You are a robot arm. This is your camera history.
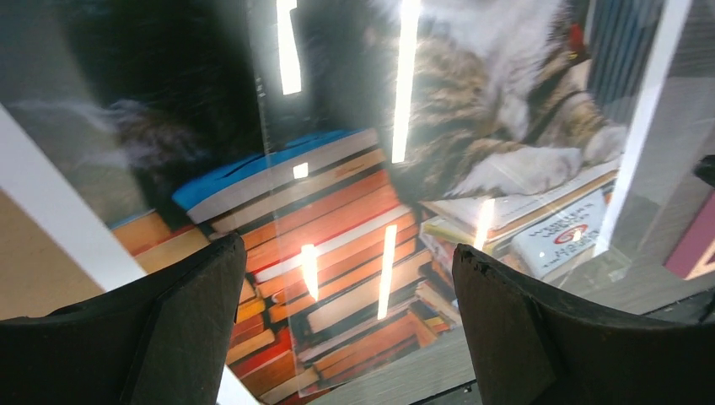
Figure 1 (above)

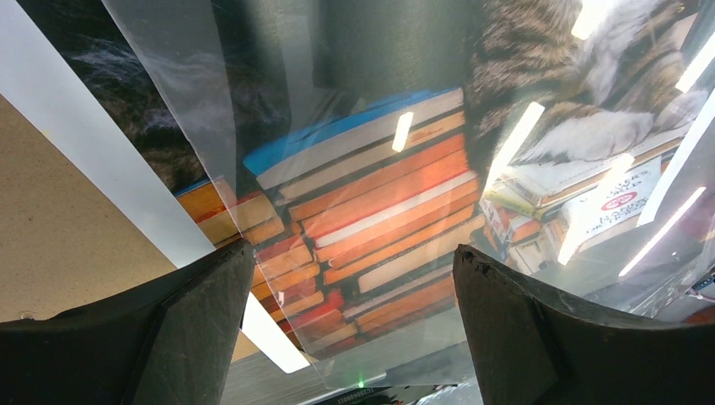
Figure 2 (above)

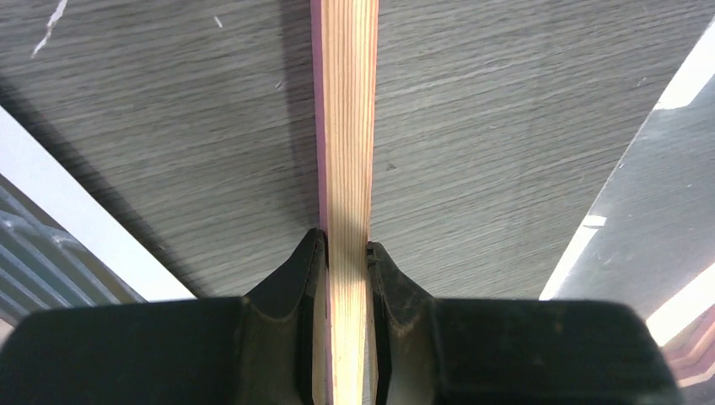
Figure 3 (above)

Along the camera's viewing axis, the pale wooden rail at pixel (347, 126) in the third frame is 11.4 centimeters out.
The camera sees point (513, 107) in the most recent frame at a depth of 15.0 centimeters.
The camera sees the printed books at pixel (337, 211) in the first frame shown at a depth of 16.8 centimeters.
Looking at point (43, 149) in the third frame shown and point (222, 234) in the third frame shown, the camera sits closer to point (43, 149) in the third frame shown.
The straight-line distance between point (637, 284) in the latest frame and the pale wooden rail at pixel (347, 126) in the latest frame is 25.2 centimeters.
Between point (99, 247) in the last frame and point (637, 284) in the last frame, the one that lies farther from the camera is point (637, 284) in the last frame.
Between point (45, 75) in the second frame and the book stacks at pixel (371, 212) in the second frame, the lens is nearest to point (45, 75) in the second frame.
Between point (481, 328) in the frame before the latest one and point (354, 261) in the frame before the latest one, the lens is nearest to point (481, 328) in the frame before the latest one.
